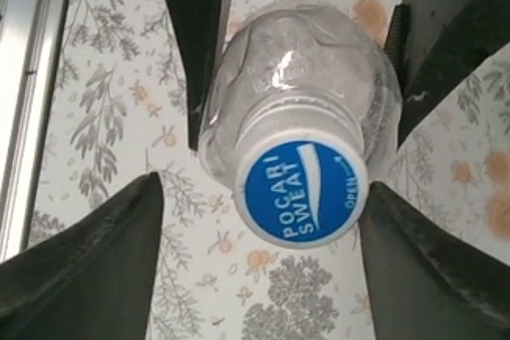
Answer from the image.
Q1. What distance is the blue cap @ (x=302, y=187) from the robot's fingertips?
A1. 2.1 centimetres

